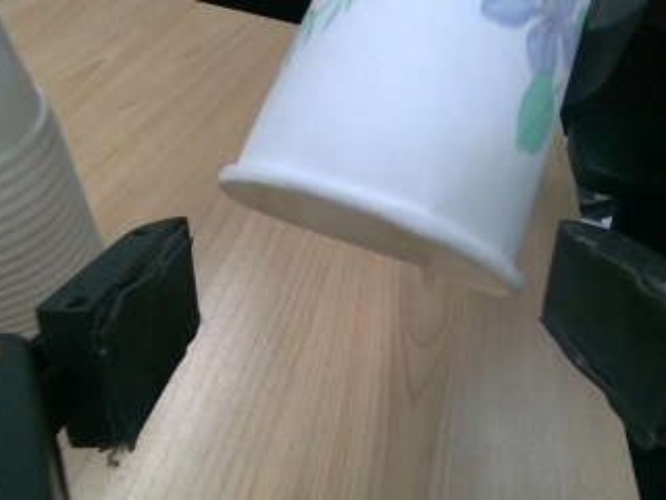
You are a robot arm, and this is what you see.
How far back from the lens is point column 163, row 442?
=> roughly 17.9 centimeters
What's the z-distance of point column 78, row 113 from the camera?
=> roughly 31.5 centimeters
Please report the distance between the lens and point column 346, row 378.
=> roughly 20.7 centimeters
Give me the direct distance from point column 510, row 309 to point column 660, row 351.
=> roughly 19.0 centimeters
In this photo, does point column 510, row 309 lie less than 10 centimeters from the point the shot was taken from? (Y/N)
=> N
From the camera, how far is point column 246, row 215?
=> roughly 26.9 centimeters
